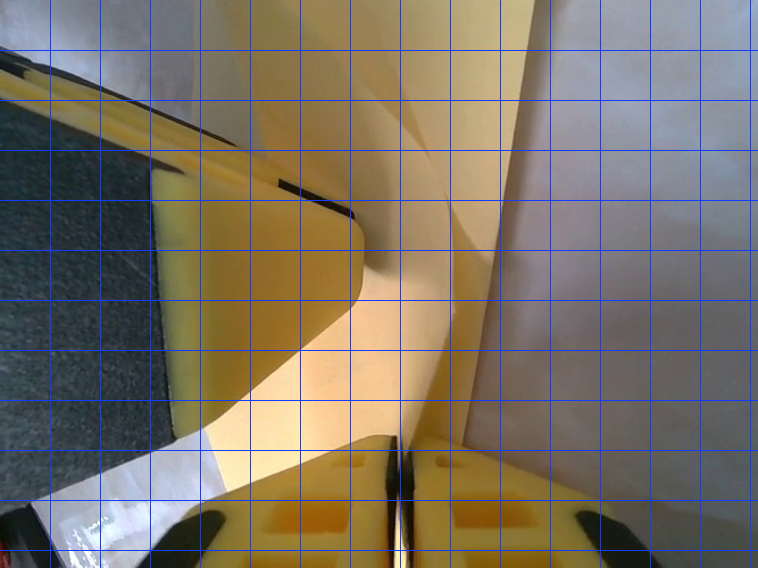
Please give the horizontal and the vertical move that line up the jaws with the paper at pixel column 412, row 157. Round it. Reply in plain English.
Move the gripper 0.00 meters right and 0.05 meters up.
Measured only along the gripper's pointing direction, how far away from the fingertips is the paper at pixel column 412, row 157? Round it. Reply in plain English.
I'd say 0.02 meters.
